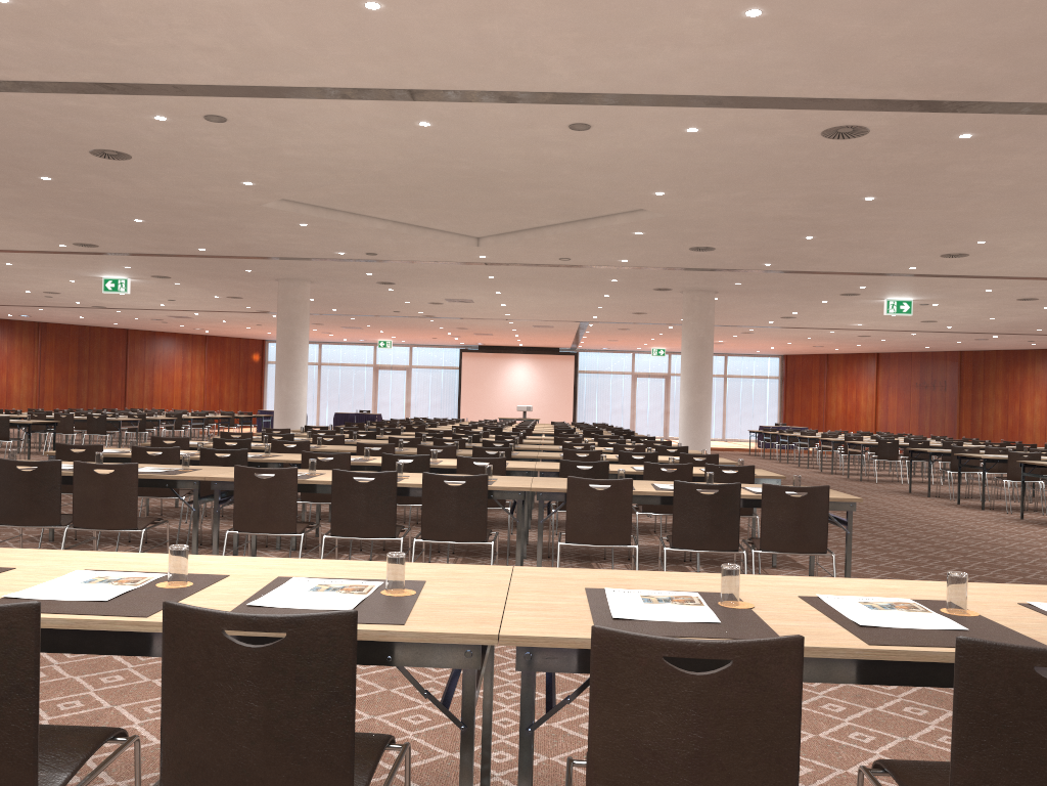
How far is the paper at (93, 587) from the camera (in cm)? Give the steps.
Endpoints: (0, 597), (165, 575)
Actual size: about 47.8 cm
Apparent size = sqrt((165 - 0)^2 + (597 - 575)^2) = 166 px
Focal length: about 910 px
Depth = focal length * actual size / apparent size = 910 * 47.8 / 166 = 262.0 cm
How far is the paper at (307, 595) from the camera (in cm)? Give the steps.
Endpoints: (248, 603), (382, 581)
Actual size: about 39.0 cm
Apparent size = sqrt((382 - 248)^2 + (603 - 581)^2) = 136 px
Depth = focal length * actual size / apparent size = 910 * 39.0 / 136 = 261.0 cm
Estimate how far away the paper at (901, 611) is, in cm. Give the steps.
Endpoints: (818, 596), (966, 628)
Actual size: about 43.3 cm
Apparent size = sqrt((966 - 818)^2 + (628 - 596)^2) = 151 px
Depth = focal length * actual size / apparent size = 910 * 43.3 / 151 = 260.9 cm
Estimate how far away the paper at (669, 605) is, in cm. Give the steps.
Endpoints: (608, 603), (710, 608)
Actual size: about 29.3 cm
Apparent size = sqrt((710 - 608)^2 + (608 - 603)^2) = 102 px
Depth = focal length * actual size / apparent size = 910 * 29.3 / 102 = 261.4 cm
